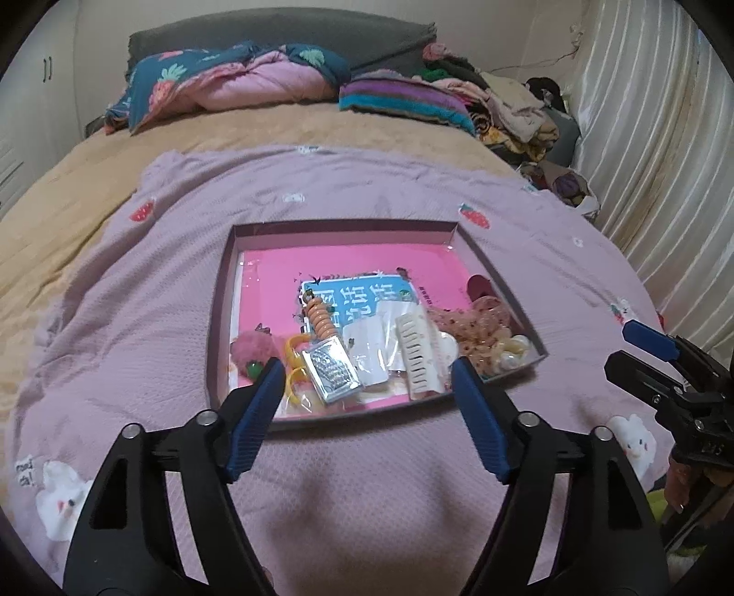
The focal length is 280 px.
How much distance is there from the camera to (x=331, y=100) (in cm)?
105.1

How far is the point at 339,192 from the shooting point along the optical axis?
17.20 inches

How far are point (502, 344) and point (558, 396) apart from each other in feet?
0.364

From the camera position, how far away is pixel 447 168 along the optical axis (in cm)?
61.9

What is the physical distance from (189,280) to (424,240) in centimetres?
30.4

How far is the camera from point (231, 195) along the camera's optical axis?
0.386 metres

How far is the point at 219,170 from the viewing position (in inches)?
17.03

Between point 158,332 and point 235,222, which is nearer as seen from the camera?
point 158,332

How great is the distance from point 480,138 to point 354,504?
5.752ft

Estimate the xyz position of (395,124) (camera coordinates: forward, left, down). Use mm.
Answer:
(897, -108, -612)

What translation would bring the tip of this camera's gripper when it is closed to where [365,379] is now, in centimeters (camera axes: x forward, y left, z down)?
(9.2, 0.0, 3.6)

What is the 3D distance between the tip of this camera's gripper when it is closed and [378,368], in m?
0.100

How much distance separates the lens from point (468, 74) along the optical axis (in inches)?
51.41

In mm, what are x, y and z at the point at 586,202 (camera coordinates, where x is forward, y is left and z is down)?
(1188, -1257, -514)

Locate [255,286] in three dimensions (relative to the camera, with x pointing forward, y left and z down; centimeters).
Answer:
(28.6, 11.8, -0.6)

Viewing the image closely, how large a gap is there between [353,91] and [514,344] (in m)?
1.122

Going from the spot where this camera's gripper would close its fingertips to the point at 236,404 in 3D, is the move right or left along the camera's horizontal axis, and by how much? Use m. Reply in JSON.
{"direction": "left", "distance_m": 0.041}

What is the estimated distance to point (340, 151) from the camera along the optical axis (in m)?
0.557

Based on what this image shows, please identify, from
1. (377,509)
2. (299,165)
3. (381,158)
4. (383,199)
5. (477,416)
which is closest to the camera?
(477,416)

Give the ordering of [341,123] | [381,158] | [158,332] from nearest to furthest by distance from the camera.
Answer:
[158,332]
[381,158]
[341,123]

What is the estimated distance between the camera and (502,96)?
1315mm

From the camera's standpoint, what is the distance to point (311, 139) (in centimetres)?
64.8

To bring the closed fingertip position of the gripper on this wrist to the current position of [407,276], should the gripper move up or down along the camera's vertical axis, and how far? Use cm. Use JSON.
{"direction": "up", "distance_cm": 5.4}

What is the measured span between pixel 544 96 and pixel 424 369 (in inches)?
88.34

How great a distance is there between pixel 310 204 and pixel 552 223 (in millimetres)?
528

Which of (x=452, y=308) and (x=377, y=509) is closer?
(x=377, y=509)
